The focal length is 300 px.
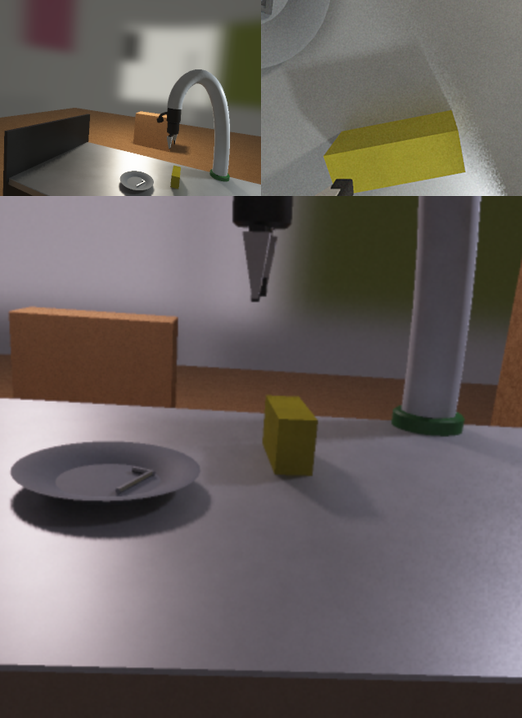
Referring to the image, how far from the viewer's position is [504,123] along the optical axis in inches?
10.33

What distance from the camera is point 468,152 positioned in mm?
273

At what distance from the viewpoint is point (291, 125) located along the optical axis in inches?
11.18

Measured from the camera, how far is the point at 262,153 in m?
0.294

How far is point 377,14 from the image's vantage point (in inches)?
9.91

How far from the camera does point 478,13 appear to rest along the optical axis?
0.242 metres

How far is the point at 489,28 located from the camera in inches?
9.61

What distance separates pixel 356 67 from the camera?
26.4 cm
